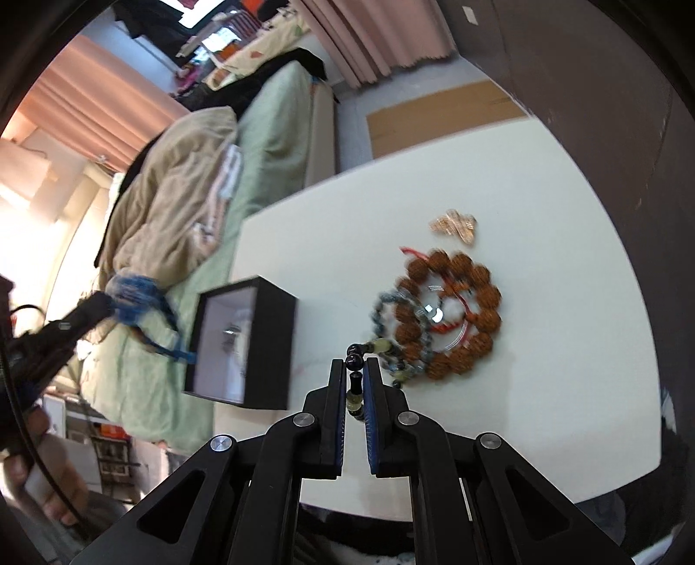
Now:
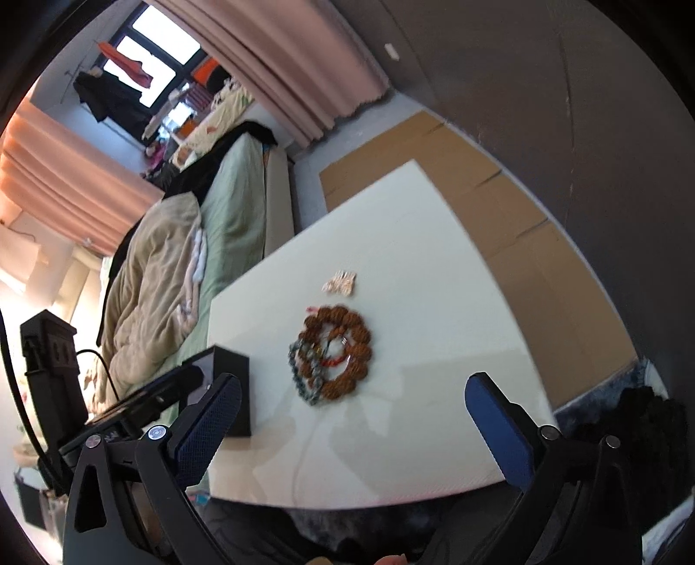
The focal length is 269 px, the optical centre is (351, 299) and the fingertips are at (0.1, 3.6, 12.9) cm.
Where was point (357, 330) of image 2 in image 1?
[490, 291]
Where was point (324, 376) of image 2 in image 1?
[426, 345]
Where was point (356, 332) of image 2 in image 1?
[488, 293]
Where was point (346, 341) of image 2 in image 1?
[464, 302]
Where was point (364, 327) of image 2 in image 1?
[494, 288]
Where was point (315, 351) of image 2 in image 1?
[423, 309]
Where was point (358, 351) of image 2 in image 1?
[491, 320]
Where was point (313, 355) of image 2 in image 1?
[423, 314]
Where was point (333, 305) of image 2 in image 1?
[451, 252]
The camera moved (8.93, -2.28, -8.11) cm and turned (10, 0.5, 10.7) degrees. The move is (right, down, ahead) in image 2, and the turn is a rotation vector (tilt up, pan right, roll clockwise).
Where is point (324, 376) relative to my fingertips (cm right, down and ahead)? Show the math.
Match in image 1: (426, 345)
Lens distortion: small
Corrected for the turn = (426, 345) rotated by (-10, -0.5, -10.7) degrees = (439, 379)
Shift in x = 439 - 324 = 115 px
Pixels from centre = 439 - 351 = 88 px
Depth = (focal length * move right - pixels from centre * move ahead) / shift = (269 * 8.93 - 88 * (-8.11)) / 115 = (2402.17 - (-713.68)) / 115 = 3115.85 / 115 = 27.1 cm
Right of the camera ~ -2.8 cm
Down from the camera ~ 8.0 cm
Offset = (right, down, depth) - fingertips = (-2.8, 8.0, 27.1) - (0.1, 3.6, 12.9) = (-2.9, 4.4, 14.2) cm
Is that point where the fingertips would close? no
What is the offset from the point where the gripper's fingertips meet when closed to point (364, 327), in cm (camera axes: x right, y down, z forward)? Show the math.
Match in image 1: (494, 288)
Lens distortion: too large to triangulate
Estimated depth ~ 25.4 cm
Right of the camera = (x - centre x) * depth / focal length = (364 - 351) * 25.4 / 269 = 1.2 cm
Down from the camera = (y - centre y) * depth / focal length = (327 - 299) * 25.4 / 269 = 2.6 cm
Offset = (right, down, depth) - fingertips = (1.2, 2.6, 25.4) - (0.1, 3.6, 12.9) = (1.1, -1.0, 12.5) cm
Is that point where the fingertips would close? no
